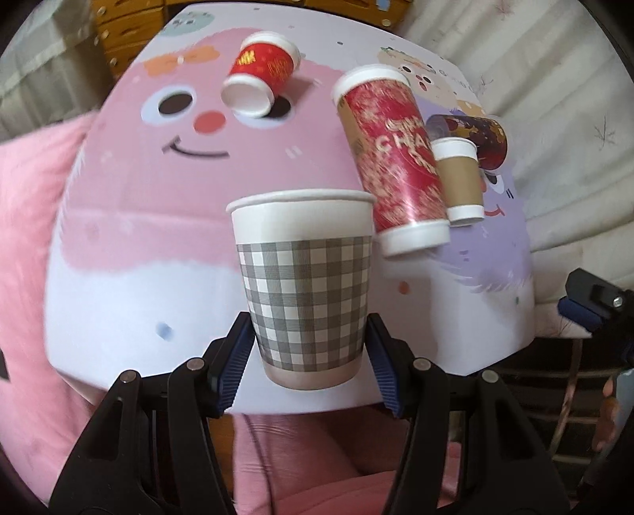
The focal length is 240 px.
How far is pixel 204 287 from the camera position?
0.751ft

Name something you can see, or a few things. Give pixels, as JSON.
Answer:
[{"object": "grey-and-white checked paper cup", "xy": [307, 285]}]

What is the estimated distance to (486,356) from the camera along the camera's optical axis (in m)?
0.31

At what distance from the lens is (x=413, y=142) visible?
0.22 metres

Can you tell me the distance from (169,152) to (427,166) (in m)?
0.30

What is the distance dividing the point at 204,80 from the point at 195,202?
0.713 feet

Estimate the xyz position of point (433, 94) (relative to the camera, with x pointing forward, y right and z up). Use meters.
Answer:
(0.418, 0.279, 0.359)

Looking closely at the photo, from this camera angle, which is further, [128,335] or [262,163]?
[262,163]

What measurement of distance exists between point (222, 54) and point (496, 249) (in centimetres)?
61.0

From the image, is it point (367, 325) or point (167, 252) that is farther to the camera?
point (167, 252)

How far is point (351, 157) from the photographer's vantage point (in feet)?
1.01

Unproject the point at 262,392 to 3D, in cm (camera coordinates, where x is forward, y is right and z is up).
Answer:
(21.9, -5.1, -14.7)

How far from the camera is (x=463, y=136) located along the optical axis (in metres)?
0.28

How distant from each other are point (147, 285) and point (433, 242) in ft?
0.99

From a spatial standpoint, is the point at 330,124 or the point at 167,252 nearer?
the point at 167,252

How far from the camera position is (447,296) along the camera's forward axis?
0.993 ft

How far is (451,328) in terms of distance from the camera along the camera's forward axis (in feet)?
0.97

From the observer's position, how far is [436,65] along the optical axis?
1.589 ft
